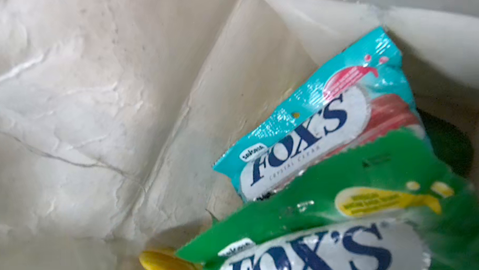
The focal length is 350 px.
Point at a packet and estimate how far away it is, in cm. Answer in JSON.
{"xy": [353, 101], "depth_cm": 18.0}
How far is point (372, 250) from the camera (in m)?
0.132
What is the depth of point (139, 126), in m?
0.195
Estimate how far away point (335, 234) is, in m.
0.141
